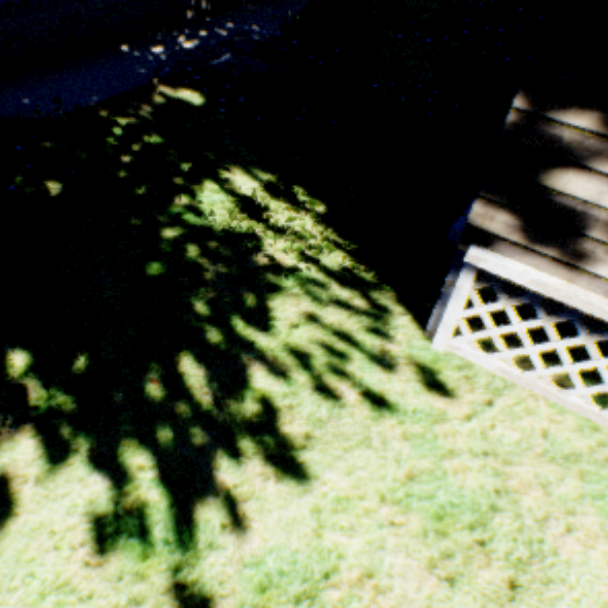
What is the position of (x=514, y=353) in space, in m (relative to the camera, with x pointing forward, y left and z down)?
(5.70, -1.64, 0.37)

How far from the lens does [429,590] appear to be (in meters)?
4.21

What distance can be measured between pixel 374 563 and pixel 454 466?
1.05m

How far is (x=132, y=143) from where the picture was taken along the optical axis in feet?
25.8

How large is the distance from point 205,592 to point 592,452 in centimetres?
313

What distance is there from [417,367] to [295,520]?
6.16 ft

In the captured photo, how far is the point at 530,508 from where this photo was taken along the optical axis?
4856mm

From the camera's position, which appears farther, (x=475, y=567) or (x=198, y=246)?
(x=198, y=246)

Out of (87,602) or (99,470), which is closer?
(87,602)

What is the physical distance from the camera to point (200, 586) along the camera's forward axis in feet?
12.8

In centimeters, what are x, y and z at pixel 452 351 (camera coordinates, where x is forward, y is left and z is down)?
(596, -121, 38)

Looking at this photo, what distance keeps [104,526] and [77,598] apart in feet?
1.48

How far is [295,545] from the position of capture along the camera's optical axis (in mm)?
4226

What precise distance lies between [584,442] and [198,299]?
3.23 meters

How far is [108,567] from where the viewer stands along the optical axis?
12.6 feet

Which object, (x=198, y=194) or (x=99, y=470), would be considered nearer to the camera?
(x=99, y=470)

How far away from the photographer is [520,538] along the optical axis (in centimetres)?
464

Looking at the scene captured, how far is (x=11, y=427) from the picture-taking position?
14.3 ft

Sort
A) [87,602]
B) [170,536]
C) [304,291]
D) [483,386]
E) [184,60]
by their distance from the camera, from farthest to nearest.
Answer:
1. [184,60]
2. [304,291]
3. [483,386]
4. [170,536]
5. [87,602]

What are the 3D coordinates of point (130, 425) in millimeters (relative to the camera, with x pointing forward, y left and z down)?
(4625, 1255, 852)

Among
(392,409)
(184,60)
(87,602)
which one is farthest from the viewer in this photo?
(184,60)

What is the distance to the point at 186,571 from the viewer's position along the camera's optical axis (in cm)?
393

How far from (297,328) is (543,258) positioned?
6.53ft
